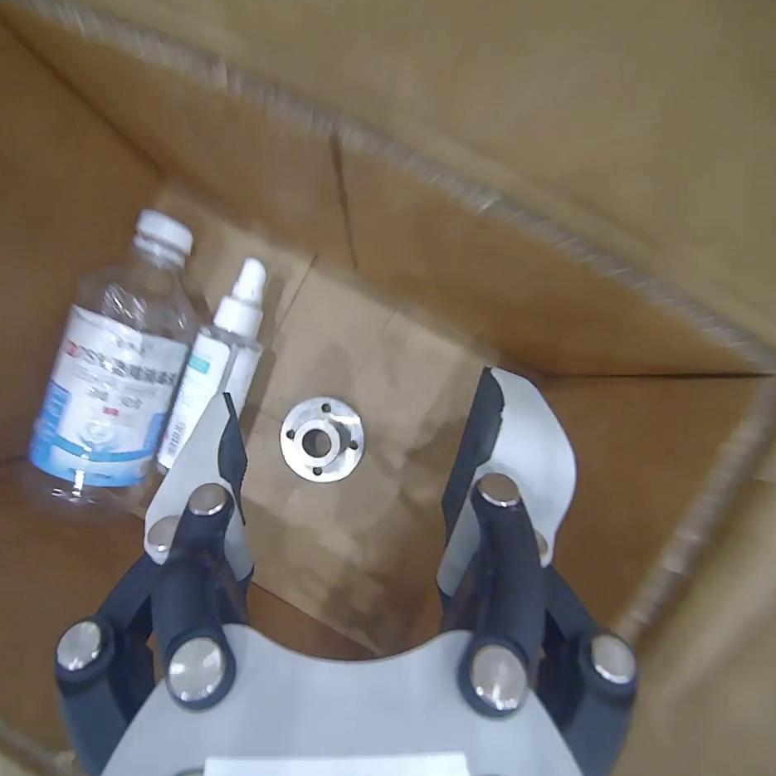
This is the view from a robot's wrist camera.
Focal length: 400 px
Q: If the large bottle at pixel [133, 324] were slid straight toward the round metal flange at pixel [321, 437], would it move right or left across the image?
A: Right
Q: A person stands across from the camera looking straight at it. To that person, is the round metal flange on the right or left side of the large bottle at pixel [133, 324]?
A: Left
